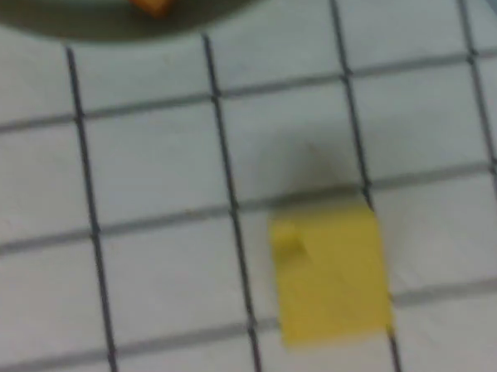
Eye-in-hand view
[request] need width of the yellow block
(a) 3.3 centimetres
(b) 6.3 centimetres
[reply] a
[request] From this vantage point, how far off is the yellow block?
(a) 44.0 centimetres
(b) 23.0 centimetres
(c) 84.0 centimetres
[reply] b
